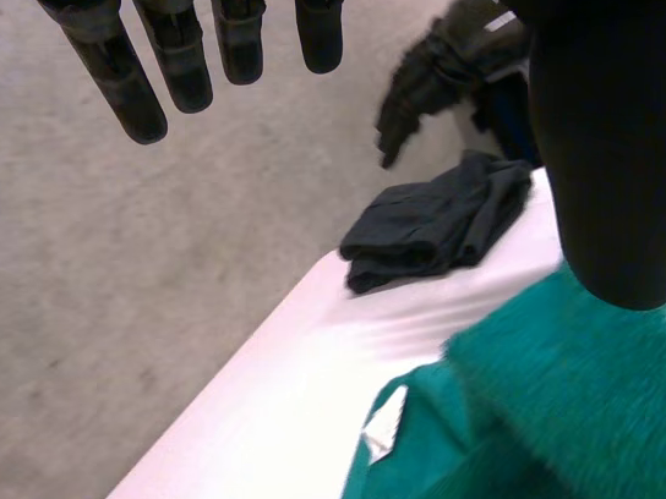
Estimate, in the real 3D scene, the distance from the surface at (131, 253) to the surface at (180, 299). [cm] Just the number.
10.0

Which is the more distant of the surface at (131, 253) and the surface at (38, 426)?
surface at (131, 253)

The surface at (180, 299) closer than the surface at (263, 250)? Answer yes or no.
yes

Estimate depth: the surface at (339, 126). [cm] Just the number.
116.1

